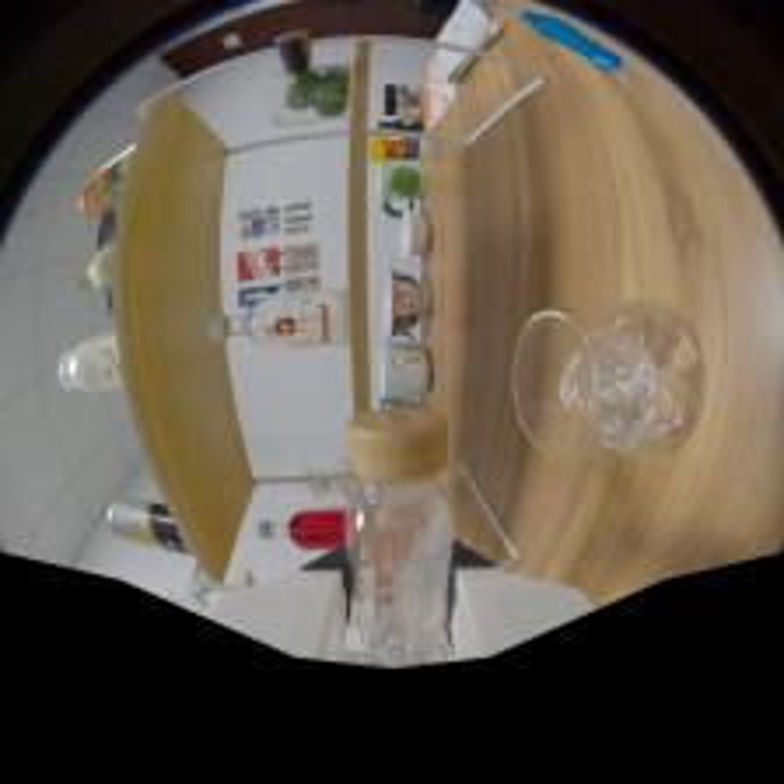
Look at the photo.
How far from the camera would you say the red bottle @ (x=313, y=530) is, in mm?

242 mm

